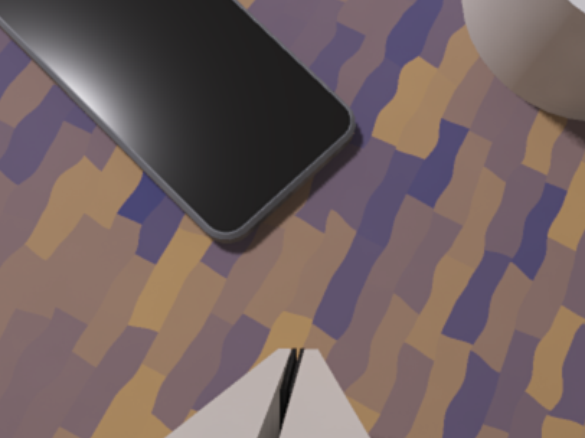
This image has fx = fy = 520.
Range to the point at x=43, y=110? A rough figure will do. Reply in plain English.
I'd say 20 cm.
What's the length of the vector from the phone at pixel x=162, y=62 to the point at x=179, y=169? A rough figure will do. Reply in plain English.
Straight line: 4 cm.
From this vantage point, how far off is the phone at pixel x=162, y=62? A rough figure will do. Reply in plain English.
Somewhere near 19 cm.
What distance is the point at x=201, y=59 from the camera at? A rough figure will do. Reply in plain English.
That's 20 cm.
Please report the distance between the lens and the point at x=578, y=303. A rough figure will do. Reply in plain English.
18 cm from the camera.
